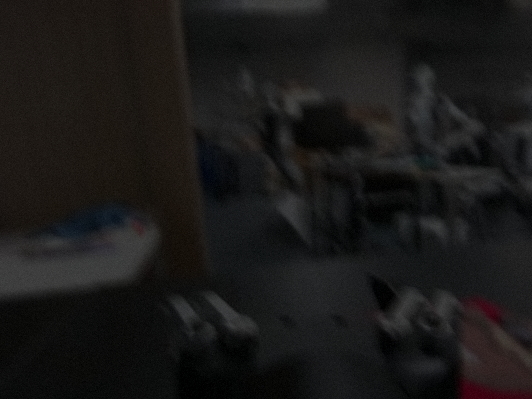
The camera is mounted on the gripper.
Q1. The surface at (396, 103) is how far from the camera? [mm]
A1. 6639

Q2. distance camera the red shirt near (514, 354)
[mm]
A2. 324

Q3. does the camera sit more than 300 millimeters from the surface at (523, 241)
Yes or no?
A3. Yes.

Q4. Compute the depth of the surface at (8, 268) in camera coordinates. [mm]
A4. 800

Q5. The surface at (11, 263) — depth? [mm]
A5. 841

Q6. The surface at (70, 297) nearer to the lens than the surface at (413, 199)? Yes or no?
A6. Yes.

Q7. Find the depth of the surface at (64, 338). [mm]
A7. 482

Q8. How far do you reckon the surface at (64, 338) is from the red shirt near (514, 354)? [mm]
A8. 528

